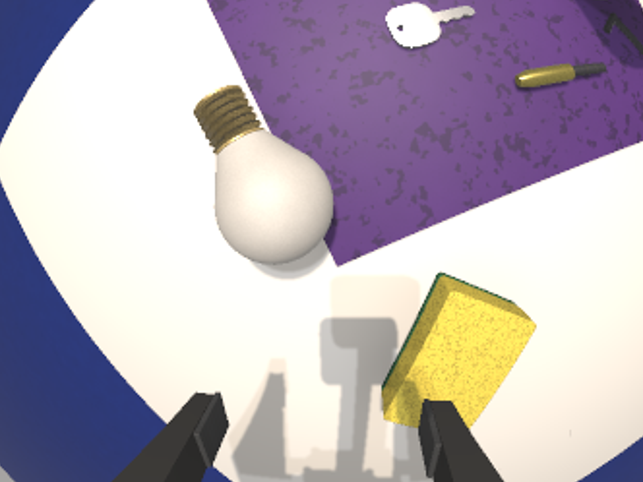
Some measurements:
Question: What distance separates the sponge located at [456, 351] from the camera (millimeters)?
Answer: 153

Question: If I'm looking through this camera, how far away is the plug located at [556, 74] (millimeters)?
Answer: 134

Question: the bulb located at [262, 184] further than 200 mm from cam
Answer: No

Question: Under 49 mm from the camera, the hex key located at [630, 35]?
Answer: No

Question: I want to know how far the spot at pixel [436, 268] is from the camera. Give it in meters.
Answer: 0.178

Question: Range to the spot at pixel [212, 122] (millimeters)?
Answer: 135

